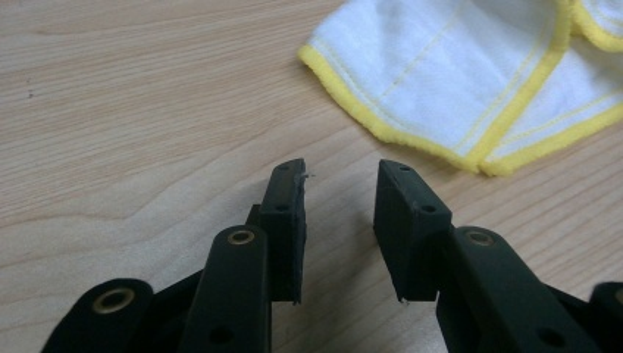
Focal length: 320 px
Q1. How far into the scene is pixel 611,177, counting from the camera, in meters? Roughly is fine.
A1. Roughly 0.12 m from the viewpoint.

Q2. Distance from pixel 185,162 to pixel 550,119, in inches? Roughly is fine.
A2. That's roughly 6 in.

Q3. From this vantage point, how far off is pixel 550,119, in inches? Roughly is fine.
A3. Approximately 5 in.

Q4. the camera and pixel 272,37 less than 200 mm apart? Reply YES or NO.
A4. YES.

